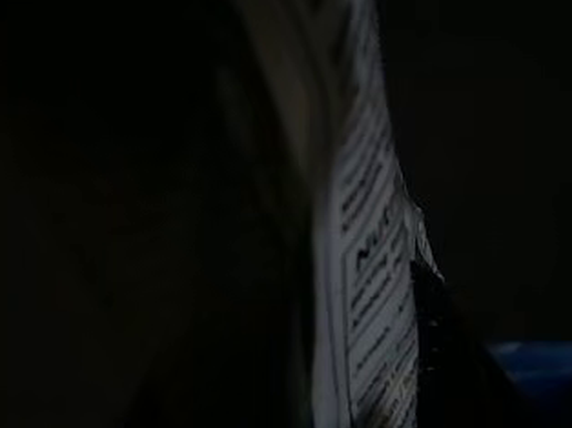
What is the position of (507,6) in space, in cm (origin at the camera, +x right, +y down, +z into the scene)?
(9.7, -9.1, 32.4)

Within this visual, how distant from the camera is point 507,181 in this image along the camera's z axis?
367 mm

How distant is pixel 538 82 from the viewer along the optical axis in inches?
13.54

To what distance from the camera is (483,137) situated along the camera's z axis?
13.96 inches

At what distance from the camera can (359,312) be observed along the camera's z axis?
0.231 feet

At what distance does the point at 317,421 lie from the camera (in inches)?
2.69

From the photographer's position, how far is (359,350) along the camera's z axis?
0.233 feet

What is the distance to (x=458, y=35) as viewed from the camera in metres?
0.329

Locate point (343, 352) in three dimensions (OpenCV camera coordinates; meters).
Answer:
(0.005, 0.013, 0.070)

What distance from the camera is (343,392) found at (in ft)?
0.228

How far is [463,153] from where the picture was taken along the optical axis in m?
0.358

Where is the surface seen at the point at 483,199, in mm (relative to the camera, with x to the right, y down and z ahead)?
(97, -8, 371)
